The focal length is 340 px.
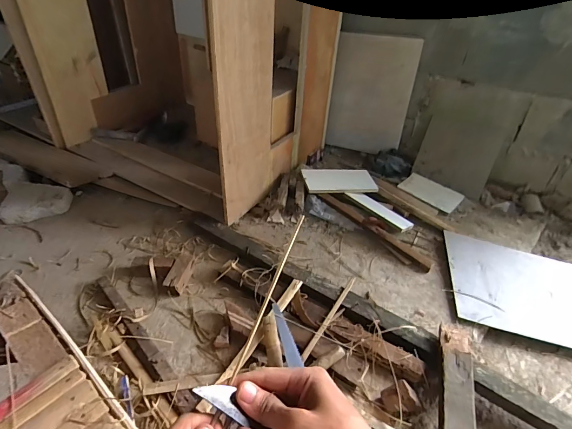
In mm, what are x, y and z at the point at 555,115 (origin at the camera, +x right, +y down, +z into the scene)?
(1013, -371, 1289)

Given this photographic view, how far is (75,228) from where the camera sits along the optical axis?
3.903ft

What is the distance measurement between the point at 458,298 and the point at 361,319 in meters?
0.328

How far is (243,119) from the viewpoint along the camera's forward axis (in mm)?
1048

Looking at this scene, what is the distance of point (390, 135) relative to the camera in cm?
154.1

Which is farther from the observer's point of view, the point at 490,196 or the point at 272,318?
the point at 490,196

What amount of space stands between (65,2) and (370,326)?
1521 millimetres

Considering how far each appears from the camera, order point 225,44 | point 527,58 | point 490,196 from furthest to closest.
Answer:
point 490,196
point 527,58
point 225,44

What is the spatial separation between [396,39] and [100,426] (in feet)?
4.899

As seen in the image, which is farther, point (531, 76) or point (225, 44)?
point (531, 76)

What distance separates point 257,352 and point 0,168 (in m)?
1.278

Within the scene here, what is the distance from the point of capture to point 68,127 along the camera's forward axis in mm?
1470

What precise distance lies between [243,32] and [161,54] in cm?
101.5

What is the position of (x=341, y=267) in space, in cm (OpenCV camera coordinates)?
(17.9, 17.1, 110.9)

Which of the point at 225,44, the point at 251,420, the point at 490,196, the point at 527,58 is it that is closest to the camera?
the point at 251,420

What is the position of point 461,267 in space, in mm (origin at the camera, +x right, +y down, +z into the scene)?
(563, 169, 1101)

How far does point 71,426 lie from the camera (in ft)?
1.216

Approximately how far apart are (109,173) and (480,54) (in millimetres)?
1530

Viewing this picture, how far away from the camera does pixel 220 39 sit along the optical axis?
838mm

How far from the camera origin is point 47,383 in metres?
0.406

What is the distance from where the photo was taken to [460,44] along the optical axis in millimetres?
1305

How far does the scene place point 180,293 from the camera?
0.995m

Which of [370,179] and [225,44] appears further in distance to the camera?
[370,179]
